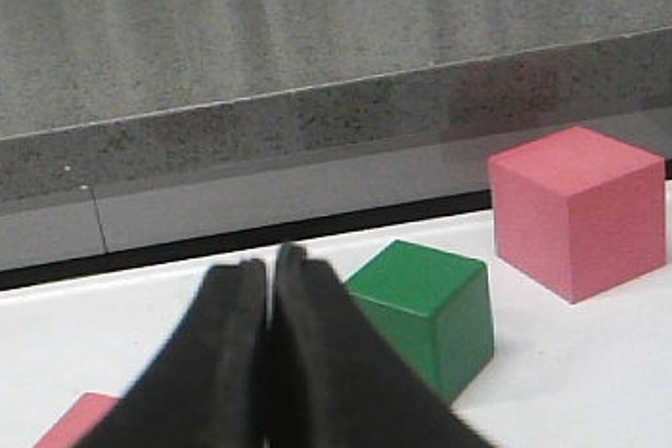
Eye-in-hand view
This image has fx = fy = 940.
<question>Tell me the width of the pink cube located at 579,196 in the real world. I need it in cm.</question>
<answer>Just about 8.4 cm.</answer>
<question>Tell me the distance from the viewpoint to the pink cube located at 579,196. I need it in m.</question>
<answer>I'd say 0.446 m.</answer>
